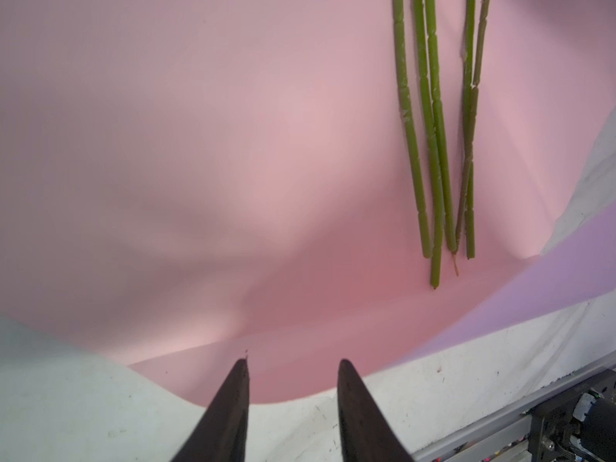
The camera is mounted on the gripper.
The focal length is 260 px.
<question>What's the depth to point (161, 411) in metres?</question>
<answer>0.130</answer>
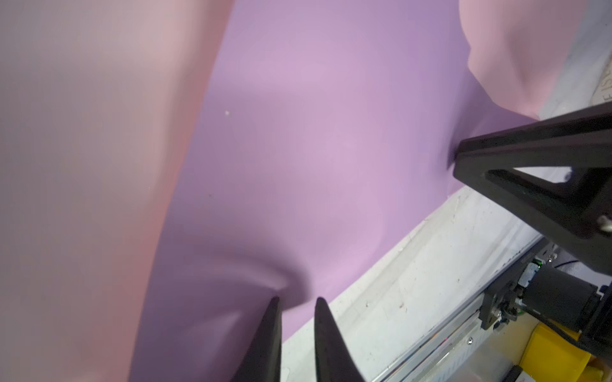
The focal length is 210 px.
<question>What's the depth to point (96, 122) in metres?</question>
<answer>0.057</answer>
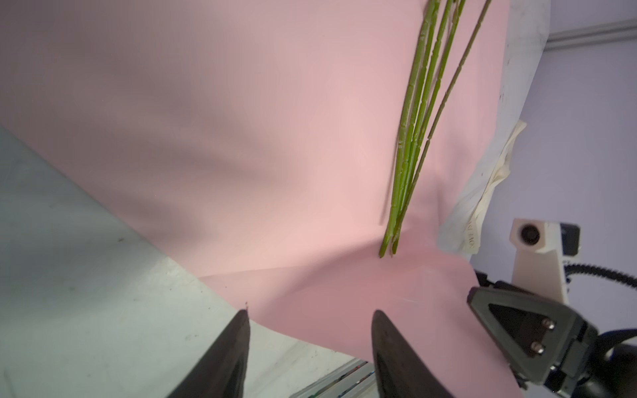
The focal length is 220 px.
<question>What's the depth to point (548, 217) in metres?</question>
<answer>0.584</answer>
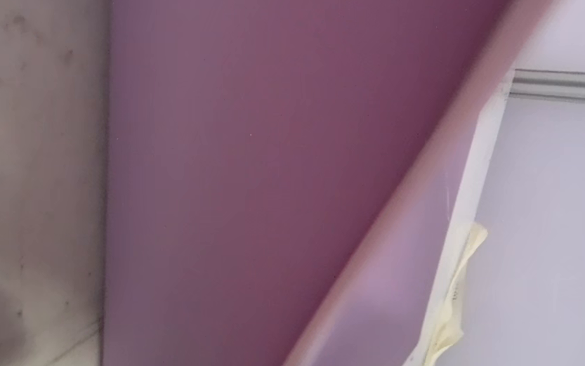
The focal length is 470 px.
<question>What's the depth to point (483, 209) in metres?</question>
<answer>0.813</answer>
